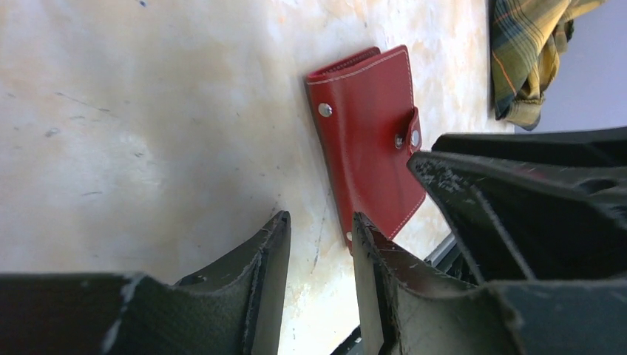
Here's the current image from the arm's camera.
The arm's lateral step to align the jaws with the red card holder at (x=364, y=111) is 2.3 centimetres right.
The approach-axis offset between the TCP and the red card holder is 5.0 centimetres.
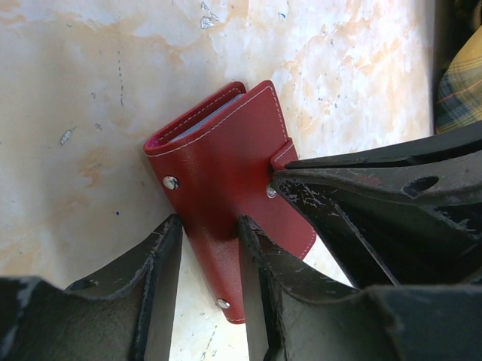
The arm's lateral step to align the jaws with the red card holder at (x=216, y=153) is 0.4 centimetres right.
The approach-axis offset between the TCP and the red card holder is 1.5 centimetres.
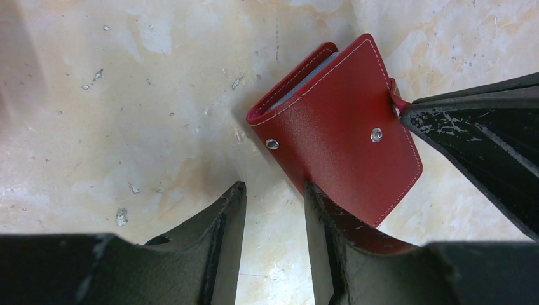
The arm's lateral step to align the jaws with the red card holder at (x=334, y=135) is 3.2 centimetres right.
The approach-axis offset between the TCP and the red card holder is 2.0 centimetres.
